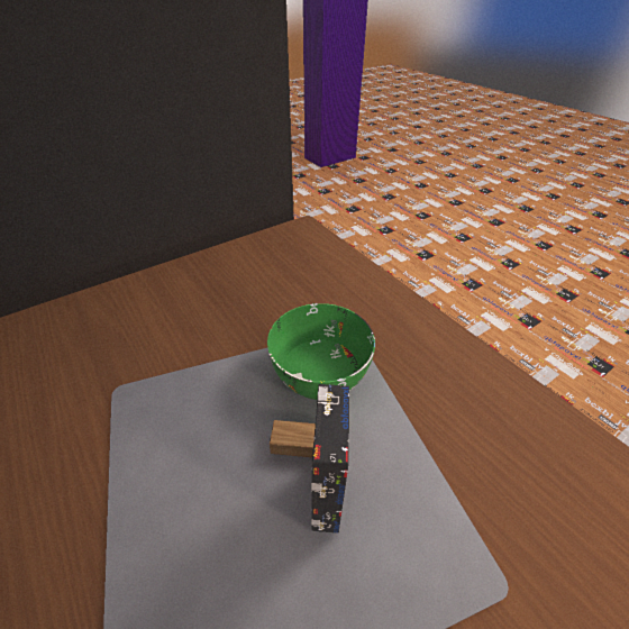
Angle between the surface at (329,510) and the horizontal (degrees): 90 deg
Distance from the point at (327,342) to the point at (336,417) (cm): 24.4 cm
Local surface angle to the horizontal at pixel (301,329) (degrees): 70 deg
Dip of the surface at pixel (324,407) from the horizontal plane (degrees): 1 deg
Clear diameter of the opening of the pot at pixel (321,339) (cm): 12.6 cm
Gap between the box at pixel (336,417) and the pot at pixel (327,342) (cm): 6.2 cm
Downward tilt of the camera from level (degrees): 43 deg
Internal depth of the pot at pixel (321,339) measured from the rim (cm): 5.3 cm
